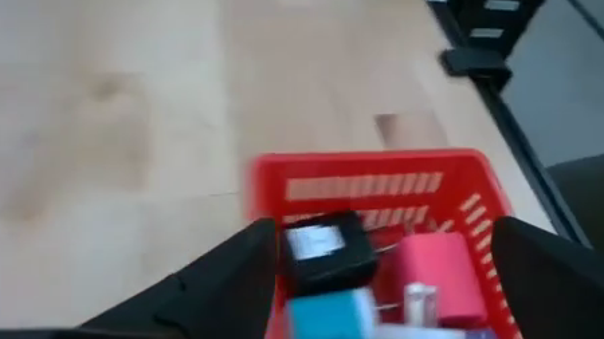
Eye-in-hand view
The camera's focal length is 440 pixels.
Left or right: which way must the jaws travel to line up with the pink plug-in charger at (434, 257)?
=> right
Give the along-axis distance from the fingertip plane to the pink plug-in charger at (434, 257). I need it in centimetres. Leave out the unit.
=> 6.6
